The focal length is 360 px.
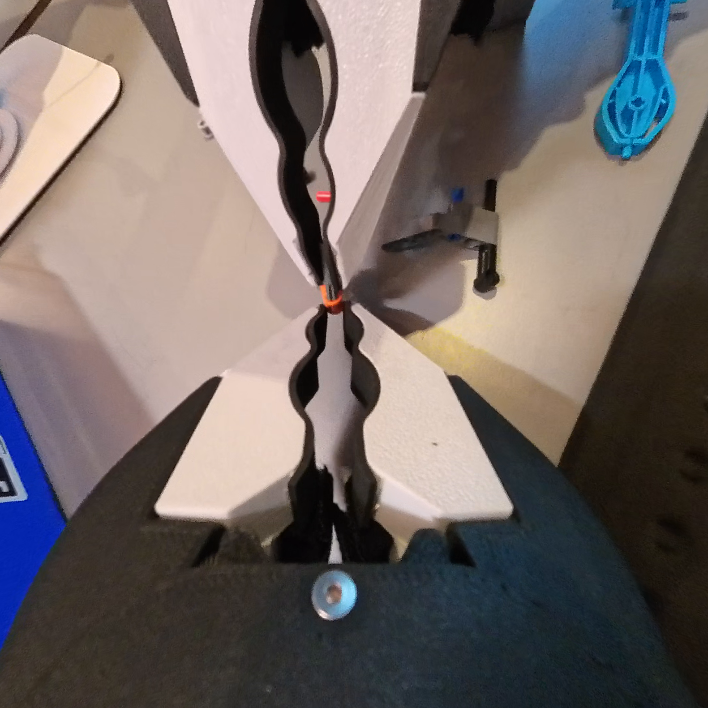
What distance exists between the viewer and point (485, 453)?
76 mm

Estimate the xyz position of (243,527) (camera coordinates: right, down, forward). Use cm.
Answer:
(-2.0, 3.1, 6.4)

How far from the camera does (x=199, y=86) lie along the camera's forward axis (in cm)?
9.2

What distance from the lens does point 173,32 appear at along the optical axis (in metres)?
0.085

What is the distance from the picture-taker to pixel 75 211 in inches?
8.93

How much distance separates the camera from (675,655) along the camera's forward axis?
0.104 metres

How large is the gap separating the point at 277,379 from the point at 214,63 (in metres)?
0.082

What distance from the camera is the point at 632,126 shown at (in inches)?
6.12

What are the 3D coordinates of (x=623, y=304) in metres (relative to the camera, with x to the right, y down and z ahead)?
(0.105, -0.020, 0.147)

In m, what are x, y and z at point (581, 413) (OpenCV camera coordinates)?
(0.083, 0.021, 0.138)

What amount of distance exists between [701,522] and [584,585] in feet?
0.277

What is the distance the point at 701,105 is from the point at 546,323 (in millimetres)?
119

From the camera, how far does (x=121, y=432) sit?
0.178 metres

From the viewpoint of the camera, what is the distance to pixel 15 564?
0.136 meters

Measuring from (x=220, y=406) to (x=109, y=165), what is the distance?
0.243 metres

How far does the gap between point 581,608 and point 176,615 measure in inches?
2.20

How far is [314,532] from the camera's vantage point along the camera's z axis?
14.1 centimetres

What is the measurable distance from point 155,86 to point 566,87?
25.8cm
